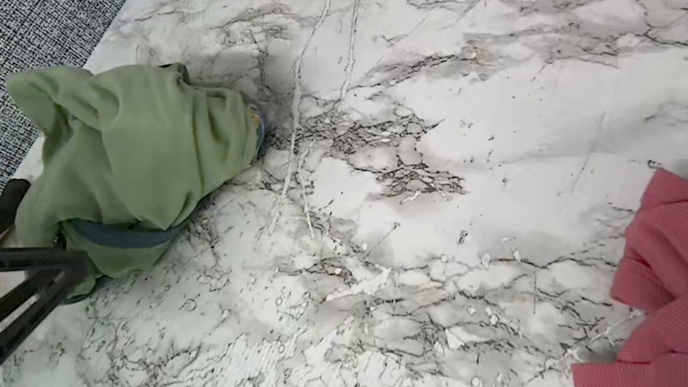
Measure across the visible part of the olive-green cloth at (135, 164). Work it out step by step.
Real size ≈ 14.5 cm
Endpoints: (133, 65), (139, 268)
Size in pixels = sqrt((139 - 133)^2 + (268 - 65)^2) = 203 px
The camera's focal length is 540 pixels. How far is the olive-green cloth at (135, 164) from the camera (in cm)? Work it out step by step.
Distance = focal length * real size / size in pixels = 540 * 14.5 / 203 = 38.6 cm
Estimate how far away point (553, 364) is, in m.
0.275
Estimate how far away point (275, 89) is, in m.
0.474
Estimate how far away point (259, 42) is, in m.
0.516
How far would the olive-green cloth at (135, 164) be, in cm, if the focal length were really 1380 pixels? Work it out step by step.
Distance = focal length * real size / size in pixels = 1380 * 14.5 / 203 = 98.6 cm
